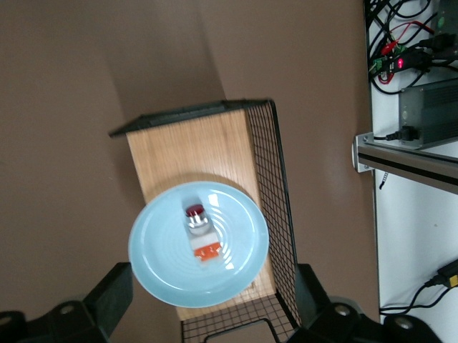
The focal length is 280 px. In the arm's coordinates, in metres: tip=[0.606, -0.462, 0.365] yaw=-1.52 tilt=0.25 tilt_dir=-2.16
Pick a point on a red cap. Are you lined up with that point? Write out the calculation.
Red cap: at (195, 210)
Going straight down, the gripper lands at: (192, 188)
Gap right in the image ~ 0.002 m
Gap up in the image ~ -0.027 m
Image right, in the arm's axes = (cos(yaw), sin(yaw)) = (cos(-1.52), sin(-1.52)) = (0.051, -0.999)
Image up, in the arm's axes = (-sin(yaw), cos(yaw)) = (0.999, 0.051)
Move = gap right * image right + gap up * image up = 0.002 * (0.051, -0.999) + (-0.027) * (0.999, 0.051) = (-0.027, -0.003) m
New position = tip + move = (0.606, -0.462) + (-0.027, -0.003) = (0.579, -0.465) m
Length of the move = sqrt((-0.027)**2 + (-0.003)**2) = 0.027 m
Lined up (within 0.02 m)? 0.027 >= 0.02, so no
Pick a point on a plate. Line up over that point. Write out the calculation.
Plate: at (166, 267)
Going straight down, the gripper lands at: (192, 188)
Gap right in the image ~ -0.041 m
Gap up in the image ~ -0.111 m
Image right, in the arm's axes = (cos(yaw), sin(yaw)) = (cos(-1.52), sin(-1.52)) = (0.051, -0.999)
Image up, in the arm's axes = (-sin(yaw), cos(yaw)) = (0.999, 0.051)
Move = gap right * image right + gap up * image up = -0.041 * (0.051, -0.999) + (-0.111) * (0.999, 0.051) = (-0.113, 0.035) m
New position = tip + move = (0.606, -0.462) + (-0.113, 0.035) = (0.493, -0.427) m
Length of the move = sqrt((-0.113)**2 + 0.035**2) = 0.118 m
Lined up before the move (within 0.02 m)? 0.118 >= 0.02, so no
